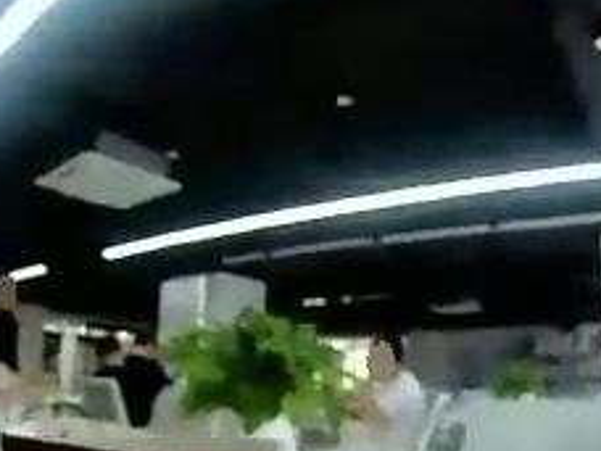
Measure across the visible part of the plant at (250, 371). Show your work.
Real span ~ 29.3 cm
Edge pixels: (184, 375), (344, 366)
Span in the image = sqrt((344 - 184)**2 + (375 - 366)**2) = 160 px
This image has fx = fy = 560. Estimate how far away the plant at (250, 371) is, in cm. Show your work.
Depth = focal length * real span / span in the image = 560 * 29.3 / 160 = 102.5 cm
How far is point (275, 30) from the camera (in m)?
2.818
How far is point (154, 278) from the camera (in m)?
5.484
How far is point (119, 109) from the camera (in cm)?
351.5
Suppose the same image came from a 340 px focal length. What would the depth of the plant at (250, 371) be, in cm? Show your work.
Depth = focal length * real span / span in the image = 340 * 29.3 / 160 = 62.3 cm
